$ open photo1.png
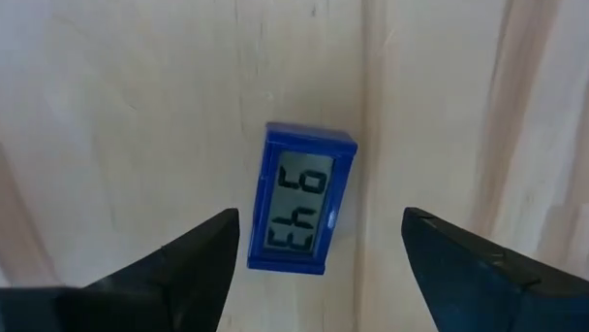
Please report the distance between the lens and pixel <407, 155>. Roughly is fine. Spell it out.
five inches
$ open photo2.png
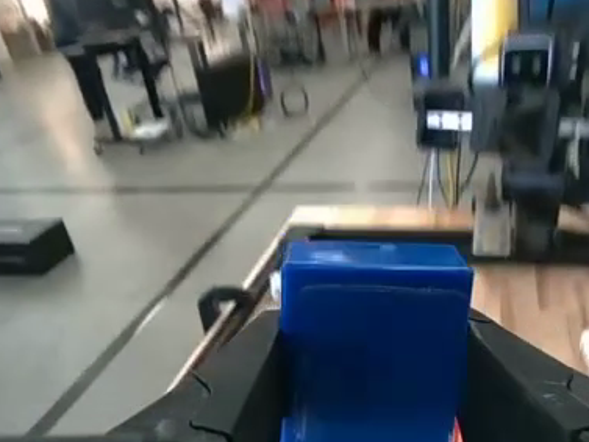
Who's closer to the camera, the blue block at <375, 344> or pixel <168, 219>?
the blue block at <375, 344>
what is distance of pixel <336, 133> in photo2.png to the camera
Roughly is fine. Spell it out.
one hundred forty-seven inches
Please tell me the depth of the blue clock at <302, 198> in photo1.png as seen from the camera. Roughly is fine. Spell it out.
five inches
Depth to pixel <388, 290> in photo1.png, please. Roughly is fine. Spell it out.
seven inches
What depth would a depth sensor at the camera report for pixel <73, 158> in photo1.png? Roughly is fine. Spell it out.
five inches
